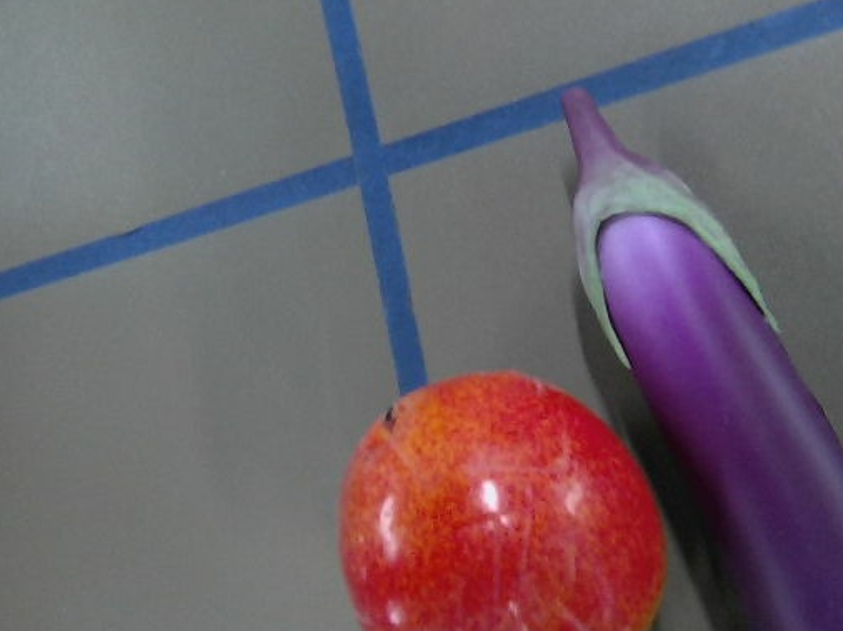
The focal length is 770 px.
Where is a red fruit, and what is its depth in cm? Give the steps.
Location: (502, 536)
Endpoints: (349, 591), (653, 503)
Size in the image = √((653 − 349)² + (591 − 503)²) = 316 px
Physical size ≈ 6.9 cm
Depth = focal length × physical size / size in the image = 770 × 6.9 / 316 = 16.8 cm
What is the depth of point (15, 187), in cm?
28.7
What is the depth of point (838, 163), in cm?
20.8
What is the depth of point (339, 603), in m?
0.245
